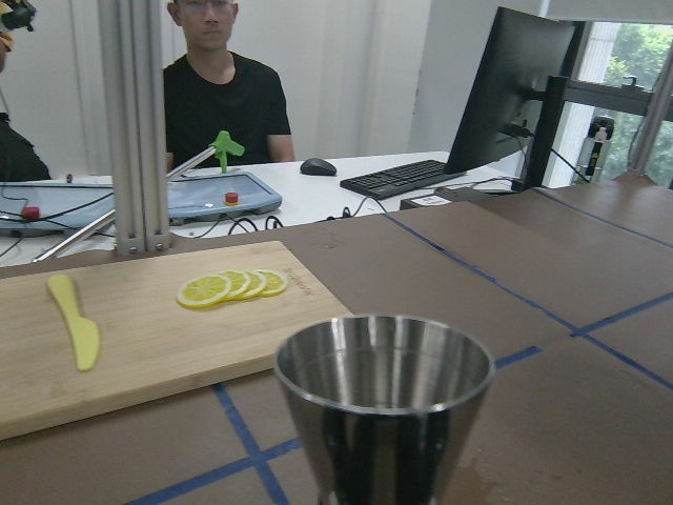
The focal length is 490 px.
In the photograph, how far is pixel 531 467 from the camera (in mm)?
378

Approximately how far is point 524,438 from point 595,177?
1094mm

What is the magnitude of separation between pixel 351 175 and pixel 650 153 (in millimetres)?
763

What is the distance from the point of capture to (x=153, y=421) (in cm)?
38.9

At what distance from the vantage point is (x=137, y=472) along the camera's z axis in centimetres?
34.5

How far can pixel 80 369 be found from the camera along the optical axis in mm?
407

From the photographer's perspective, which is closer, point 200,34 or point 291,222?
point 291,222

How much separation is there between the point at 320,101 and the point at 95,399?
2.655 meters

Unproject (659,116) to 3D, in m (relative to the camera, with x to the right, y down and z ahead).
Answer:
(0.773, -0.333, 1.165)

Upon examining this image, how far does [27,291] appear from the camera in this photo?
50.8cm

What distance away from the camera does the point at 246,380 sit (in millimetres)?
441

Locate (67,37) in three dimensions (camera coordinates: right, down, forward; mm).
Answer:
(-1154, -934, 2084)

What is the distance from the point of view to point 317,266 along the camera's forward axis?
657 mm

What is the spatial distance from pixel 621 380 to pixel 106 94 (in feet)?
2.055

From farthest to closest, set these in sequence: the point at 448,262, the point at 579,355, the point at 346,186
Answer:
1. the point at 346,186
2. the point at 448,262
3. the point at 579,355

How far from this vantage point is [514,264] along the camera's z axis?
71.8 centimetres

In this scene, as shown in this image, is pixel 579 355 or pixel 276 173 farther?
pixel 276 173

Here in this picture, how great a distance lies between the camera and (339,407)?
0.291ft

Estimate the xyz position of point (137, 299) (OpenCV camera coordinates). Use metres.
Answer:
(-0.210, 0.046, 0.514)

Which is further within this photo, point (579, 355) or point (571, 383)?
point (579, 355)

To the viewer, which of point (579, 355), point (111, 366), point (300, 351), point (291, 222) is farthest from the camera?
point (291, 222)

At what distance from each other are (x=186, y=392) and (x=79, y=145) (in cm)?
223.3

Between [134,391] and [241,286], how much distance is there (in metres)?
0.171
